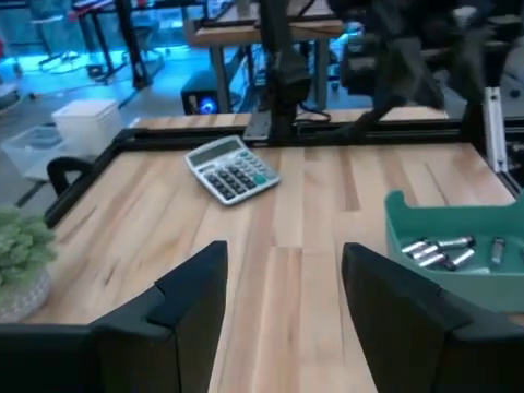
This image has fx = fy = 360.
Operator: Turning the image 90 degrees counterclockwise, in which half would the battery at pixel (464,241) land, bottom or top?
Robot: Top
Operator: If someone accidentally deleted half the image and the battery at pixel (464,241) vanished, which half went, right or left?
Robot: Right
